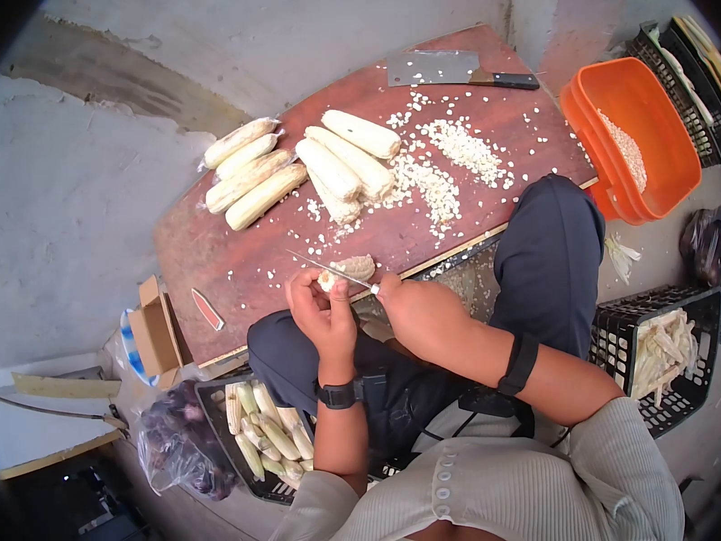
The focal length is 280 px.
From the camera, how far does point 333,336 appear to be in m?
0.310

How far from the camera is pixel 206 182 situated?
535 millimetres

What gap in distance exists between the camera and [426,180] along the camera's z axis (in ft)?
1.388

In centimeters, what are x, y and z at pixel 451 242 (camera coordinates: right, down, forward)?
(14.7, -4.6, 43.0)

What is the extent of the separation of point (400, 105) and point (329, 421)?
1.719 feet

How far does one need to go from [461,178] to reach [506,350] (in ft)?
0.954

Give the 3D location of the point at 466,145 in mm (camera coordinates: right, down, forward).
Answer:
(177, -210, 405)

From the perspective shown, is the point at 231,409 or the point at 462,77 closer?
the point at 462,77

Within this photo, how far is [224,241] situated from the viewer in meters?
0.528

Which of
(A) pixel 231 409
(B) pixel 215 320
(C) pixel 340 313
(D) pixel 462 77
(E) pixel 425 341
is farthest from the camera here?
(A) pixel 231 409

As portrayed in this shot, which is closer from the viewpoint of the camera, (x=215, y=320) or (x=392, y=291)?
(x=392, y=291)

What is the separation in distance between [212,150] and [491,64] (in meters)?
0.589

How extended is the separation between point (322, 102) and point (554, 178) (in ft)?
1.409

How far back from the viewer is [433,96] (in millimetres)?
414

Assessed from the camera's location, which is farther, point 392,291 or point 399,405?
point 399,405

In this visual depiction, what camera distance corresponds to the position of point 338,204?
419 mm

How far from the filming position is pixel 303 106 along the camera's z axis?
47.4 cm

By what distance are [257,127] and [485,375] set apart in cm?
54.6

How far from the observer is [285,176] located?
0.447 meters

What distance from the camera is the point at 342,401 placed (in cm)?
32.5

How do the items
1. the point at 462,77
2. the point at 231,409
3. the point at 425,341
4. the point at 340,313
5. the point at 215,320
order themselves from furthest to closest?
1. the point at 231,409
2. the point at 215,320
3. the point at 462,77
4. the point at 340,313
5. the point at 425,341

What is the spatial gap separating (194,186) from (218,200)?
15.0 cm

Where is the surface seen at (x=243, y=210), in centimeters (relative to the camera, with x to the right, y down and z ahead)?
(-21.1, -10.8, 46.0)
